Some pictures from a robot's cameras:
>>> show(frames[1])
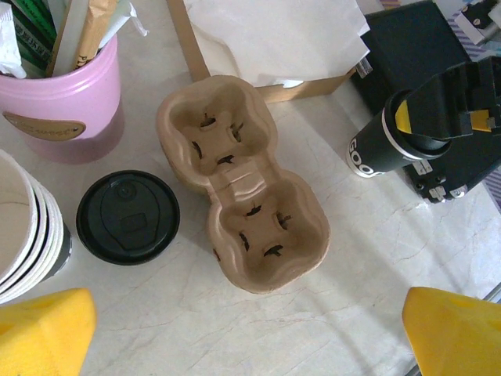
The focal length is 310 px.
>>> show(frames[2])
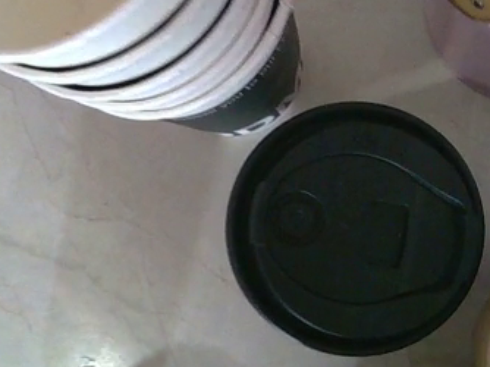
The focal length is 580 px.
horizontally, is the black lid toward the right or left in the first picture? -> left
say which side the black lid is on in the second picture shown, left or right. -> right
